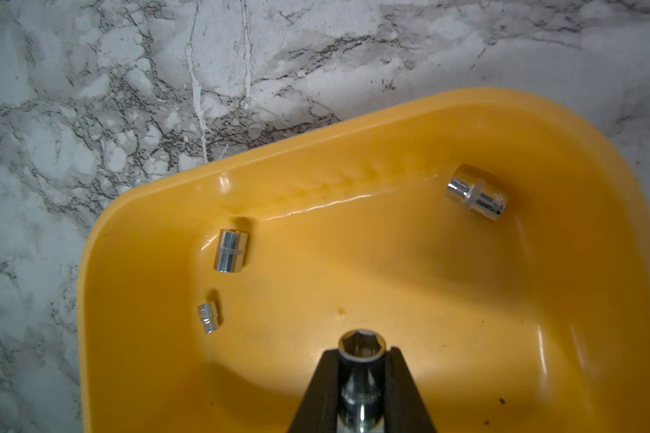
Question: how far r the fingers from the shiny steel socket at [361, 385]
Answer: 17 millimeters

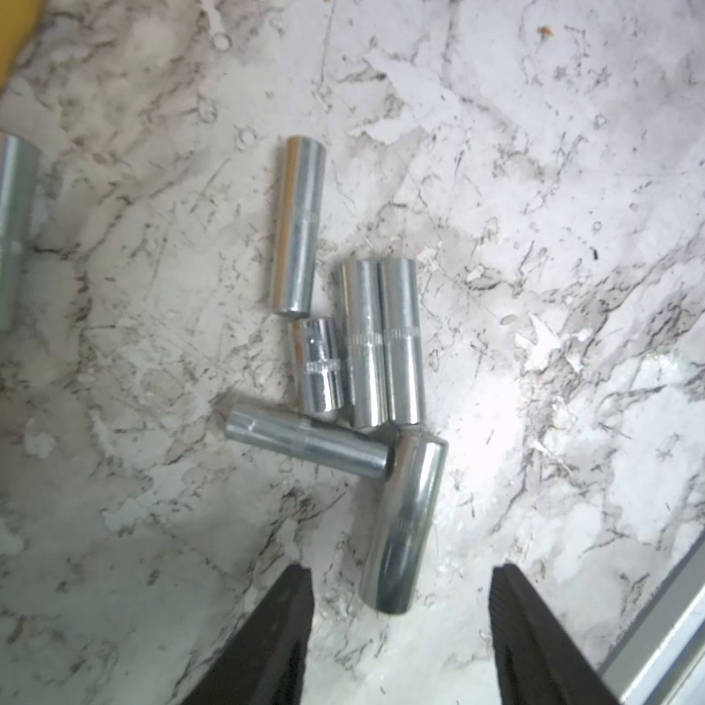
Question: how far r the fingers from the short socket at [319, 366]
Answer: 54 millimeters

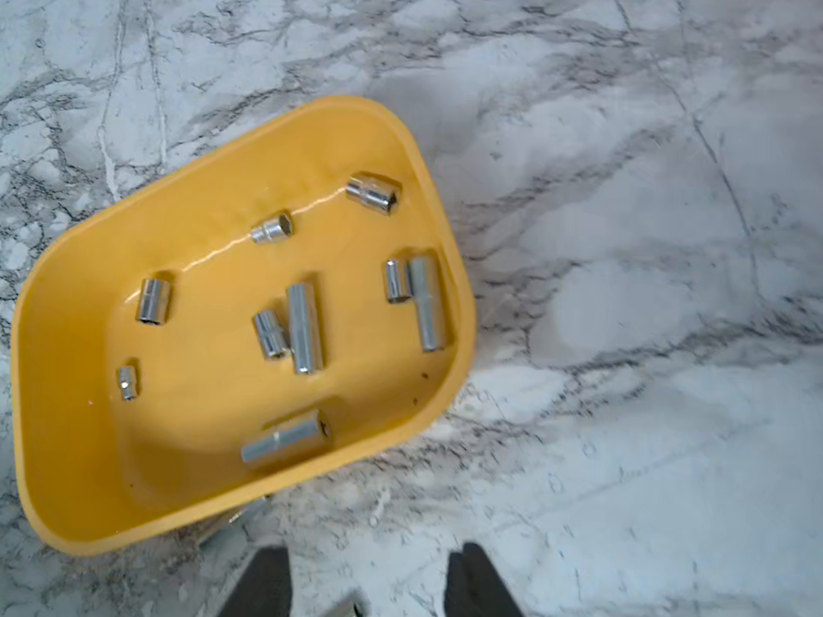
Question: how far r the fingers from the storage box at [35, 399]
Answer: 260 millimeters

